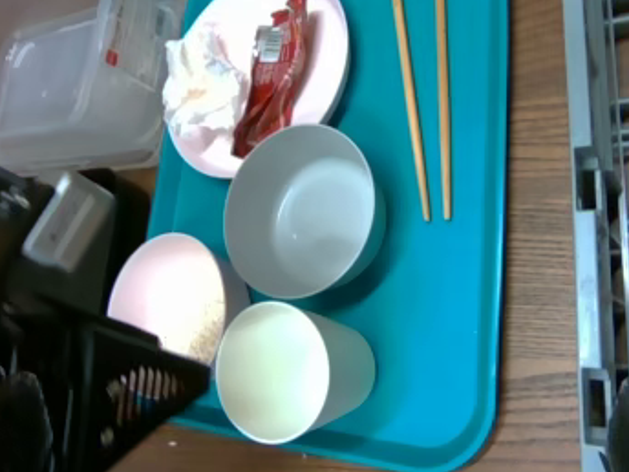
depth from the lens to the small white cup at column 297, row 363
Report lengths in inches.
12.9in
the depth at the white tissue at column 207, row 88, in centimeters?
50.5cm
